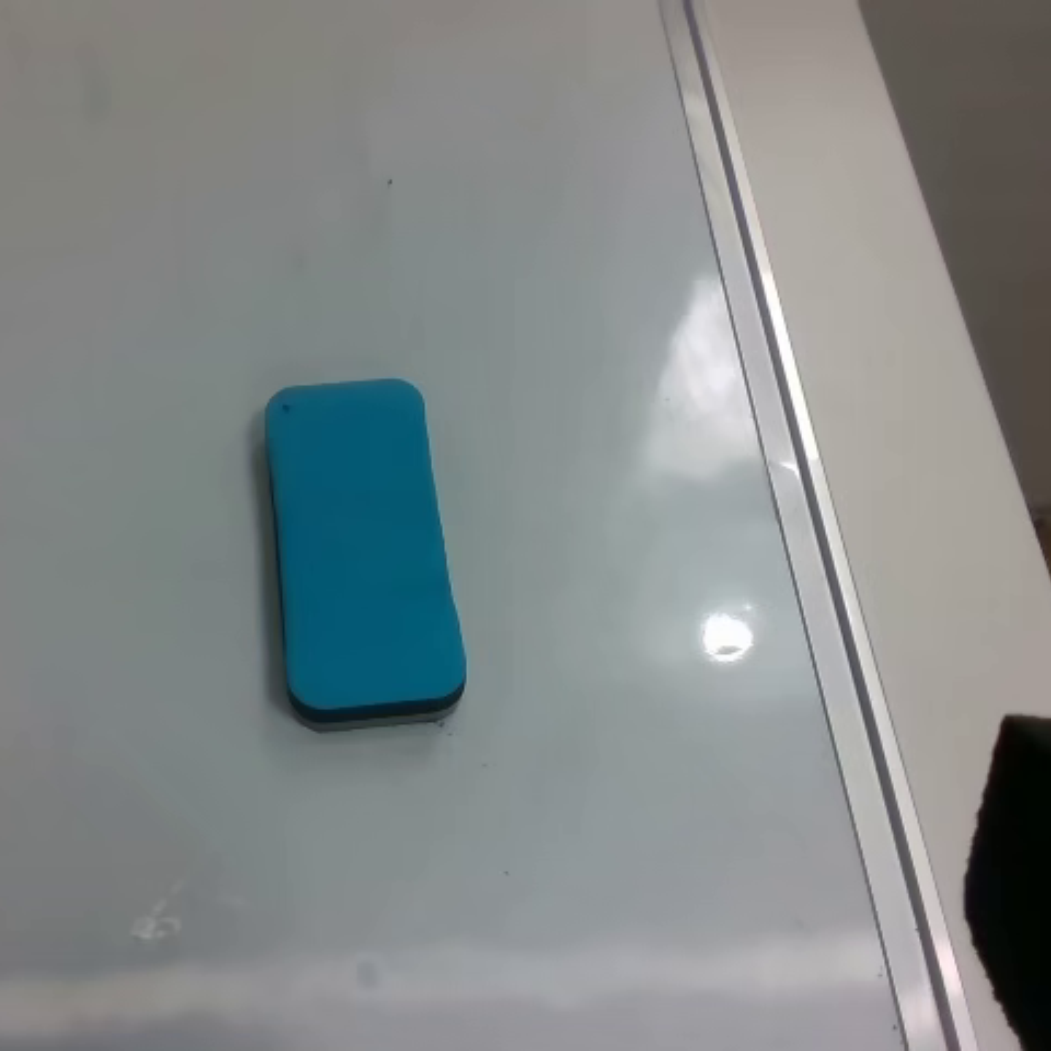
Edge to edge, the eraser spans 5.5 cm.
